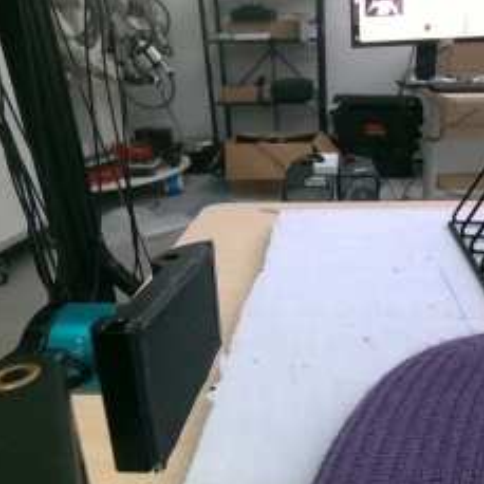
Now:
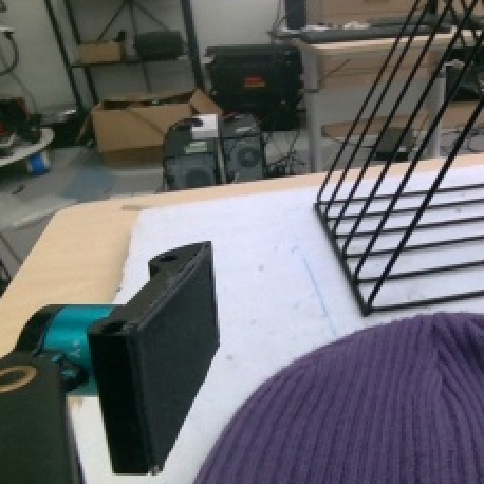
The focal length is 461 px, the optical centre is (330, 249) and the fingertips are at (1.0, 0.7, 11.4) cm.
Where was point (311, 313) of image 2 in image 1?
[448, 314]
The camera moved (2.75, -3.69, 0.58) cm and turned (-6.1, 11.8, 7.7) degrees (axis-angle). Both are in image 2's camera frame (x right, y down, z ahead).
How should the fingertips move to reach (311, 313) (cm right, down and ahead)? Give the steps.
In image 1: (448, 314)
Lens distortion: small
Corrected for the turn = (448, 314) rotated by (6.1, -11.8, -7.7) degrees = (354, 254)
Parallax in y = 254 - 313 = -59 px
Pixels from centre = 254 - 249 = 5 px
Depth = (focal length * move down - pixels from centre * move ahead) / parallax = (461 * (-3.69) - 5 * 0.58) / (-59) = (-1701.09 - 2.9) / (-59) = -1703.99 / (-59) = 28.9 cm
Right of the camera = (x - centre x) * depth / focal length = (311 - 330) * 28.9 / 461 = -1.2 cm
Down from the camera = (y - centre y) * depth / focal length = (313 - 249) * 28.9 / 461 = 4.0 cm
From the fingertips = (right, down, depth) - fingertips = (-1.2, 4.0, 28.9) - (1.0, 0.7, 11.4) = (-2.2, 3.3, 17.5) cm
Between the fingers? no
